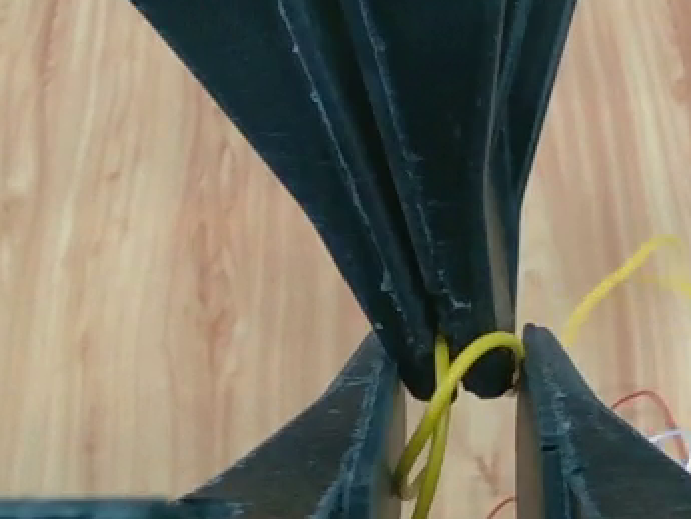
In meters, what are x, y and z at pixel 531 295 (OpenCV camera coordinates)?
(0.106, 0.020, 0.481)

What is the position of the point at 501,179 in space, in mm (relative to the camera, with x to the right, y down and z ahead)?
(21, -11, 114)

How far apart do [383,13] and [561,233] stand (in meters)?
0.418

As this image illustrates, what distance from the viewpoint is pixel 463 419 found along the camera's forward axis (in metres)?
0.473

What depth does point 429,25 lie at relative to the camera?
85mm

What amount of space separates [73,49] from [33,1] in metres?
0.060

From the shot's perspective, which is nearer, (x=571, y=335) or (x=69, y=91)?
(x=571, y=335)

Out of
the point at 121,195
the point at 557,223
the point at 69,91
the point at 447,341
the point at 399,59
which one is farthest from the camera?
the point at 69,91

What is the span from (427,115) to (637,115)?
0.436m

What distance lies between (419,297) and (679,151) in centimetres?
41.1

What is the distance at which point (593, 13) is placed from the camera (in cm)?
51.9

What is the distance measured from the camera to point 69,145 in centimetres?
61.8

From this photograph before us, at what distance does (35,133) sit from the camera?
0.631m

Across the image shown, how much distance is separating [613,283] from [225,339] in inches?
9.13

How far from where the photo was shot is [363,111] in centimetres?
9.7

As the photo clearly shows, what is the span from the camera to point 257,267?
54.2cm

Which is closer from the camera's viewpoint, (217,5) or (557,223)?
(217,5)

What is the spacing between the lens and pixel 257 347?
0.527 meters

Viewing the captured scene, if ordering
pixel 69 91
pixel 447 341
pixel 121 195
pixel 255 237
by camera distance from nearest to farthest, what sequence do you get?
pixel 447 341
pixel 255 237
pixel 121 195
pixel 69 91

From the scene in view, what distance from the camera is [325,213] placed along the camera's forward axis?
10.6 cm

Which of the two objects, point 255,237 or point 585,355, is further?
point 255,237

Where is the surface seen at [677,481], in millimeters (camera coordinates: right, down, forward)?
(33, 22, 82)
